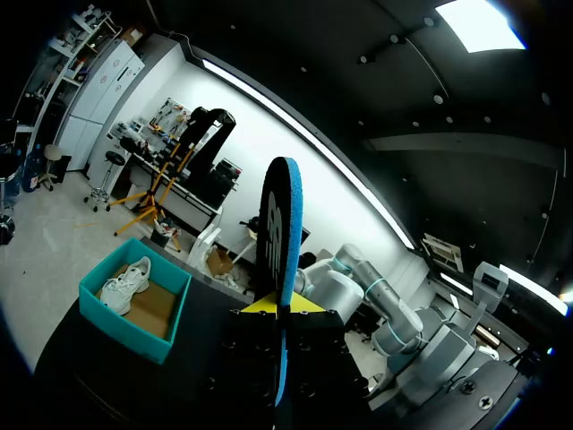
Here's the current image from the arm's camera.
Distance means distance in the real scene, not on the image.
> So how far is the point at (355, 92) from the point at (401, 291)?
The direct distance between the point at (355, 92) and the point at (401, 291) works out to 5.05 m.
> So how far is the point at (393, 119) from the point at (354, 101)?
The direct distance between the point at (393, 119) and the point at (354, 101) works out to 0.67 m.
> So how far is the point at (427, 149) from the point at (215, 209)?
The direct distance between the point at (427, 149) and the point at (215, 209) works out to 2.91 m.
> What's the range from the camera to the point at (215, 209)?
The distance from the camera to the point at (215, 209) comes out to 2.55 m.
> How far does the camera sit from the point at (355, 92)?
The depth of the point at (355, 92) is 2.16 m.
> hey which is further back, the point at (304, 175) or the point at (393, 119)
As for the point at (304, 175) and the point at (393, 119), the farther away is the point at (304, 175).
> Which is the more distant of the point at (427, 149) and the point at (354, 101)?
For the point at (427, 149) versus the point at (354, 101), the deeper object is the point at (354, 101).
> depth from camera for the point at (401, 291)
By my estimate, the point at (401, 291) is 4.39 m from the camera.
